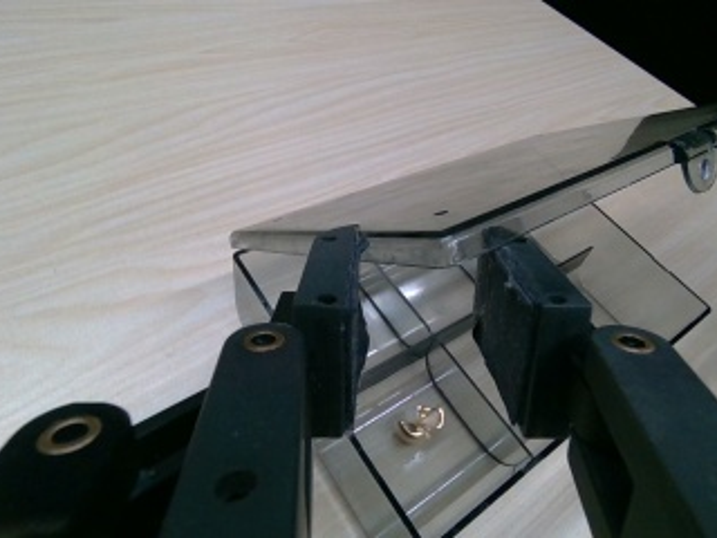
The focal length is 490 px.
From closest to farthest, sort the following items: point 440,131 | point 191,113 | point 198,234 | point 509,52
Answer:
point 198,234 < point 191,113 < point 440,131 < point 509,52

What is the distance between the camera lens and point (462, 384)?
22.1 cm

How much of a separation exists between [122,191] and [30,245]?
4.9 centimetres

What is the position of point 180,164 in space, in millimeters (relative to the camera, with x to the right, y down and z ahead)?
(-99, -58, 278)

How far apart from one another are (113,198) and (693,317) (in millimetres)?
289

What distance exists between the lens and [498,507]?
191mm

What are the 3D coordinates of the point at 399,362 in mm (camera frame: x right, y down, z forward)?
(18, 41, 211)

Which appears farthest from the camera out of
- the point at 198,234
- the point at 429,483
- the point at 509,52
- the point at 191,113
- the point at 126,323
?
the point at 509,52

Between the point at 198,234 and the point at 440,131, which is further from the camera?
the point at 440,131

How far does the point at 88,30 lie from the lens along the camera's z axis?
1.123ft

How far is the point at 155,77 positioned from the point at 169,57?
2.7 cm

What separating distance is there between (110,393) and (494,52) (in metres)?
0.417

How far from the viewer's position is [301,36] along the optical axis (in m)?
0.392

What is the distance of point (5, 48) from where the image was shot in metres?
0.313

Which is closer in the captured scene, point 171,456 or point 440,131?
point 171,456

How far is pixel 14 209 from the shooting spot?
23.9cm

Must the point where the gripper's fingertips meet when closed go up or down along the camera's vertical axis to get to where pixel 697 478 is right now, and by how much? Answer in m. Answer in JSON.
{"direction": "down", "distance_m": 0.019}

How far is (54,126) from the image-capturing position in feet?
0.915

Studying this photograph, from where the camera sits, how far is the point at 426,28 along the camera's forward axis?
1.472ft

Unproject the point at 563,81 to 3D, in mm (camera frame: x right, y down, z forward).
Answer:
(189, -172, 435)

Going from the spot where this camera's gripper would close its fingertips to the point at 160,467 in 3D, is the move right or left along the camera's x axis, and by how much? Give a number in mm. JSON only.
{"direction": "left", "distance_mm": 43}

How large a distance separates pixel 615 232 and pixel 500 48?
0.927 feet

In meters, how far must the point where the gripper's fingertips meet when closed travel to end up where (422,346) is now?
0.106

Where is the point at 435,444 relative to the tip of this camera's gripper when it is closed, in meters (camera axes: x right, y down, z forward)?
(0.016, 0.072, 0.091)

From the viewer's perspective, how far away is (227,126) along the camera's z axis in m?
0.306

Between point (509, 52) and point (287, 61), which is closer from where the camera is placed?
point (287, 61)

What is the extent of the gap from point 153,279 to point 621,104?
1.382 ft
